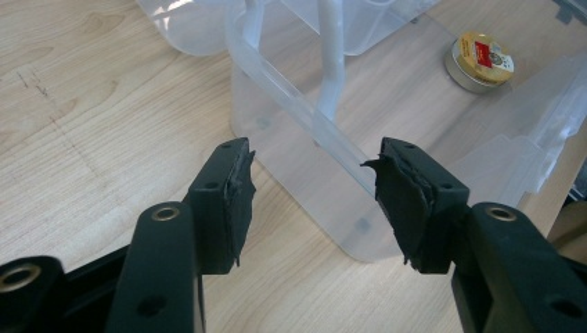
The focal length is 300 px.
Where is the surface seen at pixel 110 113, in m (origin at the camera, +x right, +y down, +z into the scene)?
(-0.146, -0.043, 0.238)

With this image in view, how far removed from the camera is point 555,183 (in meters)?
0.305

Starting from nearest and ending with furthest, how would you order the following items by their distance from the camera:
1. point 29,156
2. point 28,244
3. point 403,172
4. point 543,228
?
point 403,172 < point 28,244 < point 29,156 < point 543,228

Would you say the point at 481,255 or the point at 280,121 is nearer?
the point at 481,255

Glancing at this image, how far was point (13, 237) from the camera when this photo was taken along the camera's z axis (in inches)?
7.47

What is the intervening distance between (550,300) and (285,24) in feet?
1.068

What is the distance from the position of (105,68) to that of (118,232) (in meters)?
0.143

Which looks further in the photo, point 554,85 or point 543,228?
point 543,228

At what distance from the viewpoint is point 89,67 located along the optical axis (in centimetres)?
25.1

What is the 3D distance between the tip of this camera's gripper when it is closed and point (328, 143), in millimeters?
48

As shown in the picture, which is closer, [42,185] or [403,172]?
[403,172]

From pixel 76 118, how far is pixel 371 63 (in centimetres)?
27.8

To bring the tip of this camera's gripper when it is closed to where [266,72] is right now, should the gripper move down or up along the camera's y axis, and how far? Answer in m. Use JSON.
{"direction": "up", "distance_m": 0.044}

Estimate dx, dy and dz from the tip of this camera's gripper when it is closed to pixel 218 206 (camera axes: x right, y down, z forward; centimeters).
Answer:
(-2.4, 1.5, -3.0)

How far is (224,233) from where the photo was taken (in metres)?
0.080

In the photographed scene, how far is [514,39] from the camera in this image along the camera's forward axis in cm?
39.8

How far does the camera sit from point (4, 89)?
228 millimetres

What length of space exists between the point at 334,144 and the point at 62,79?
0.767ft

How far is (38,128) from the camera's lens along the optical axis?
221 millimetres

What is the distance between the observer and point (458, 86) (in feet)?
1.099

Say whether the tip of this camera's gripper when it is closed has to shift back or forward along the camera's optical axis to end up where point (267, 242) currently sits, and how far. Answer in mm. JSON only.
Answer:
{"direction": "forward", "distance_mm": 113}

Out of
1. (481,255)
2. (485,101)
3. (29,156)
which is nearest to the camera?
(481,255)

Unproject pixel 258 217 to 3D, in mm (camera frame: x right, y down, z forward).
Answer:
(-27, 38, 227)

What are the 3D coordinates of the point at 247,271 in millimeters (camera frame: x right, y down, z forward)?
(-33, 73, 209)

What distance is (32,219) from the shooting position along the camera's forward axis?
0.643ft

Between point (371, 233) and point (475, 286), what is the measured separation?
0.568 ft

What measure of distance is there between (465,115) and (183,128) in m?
0.284
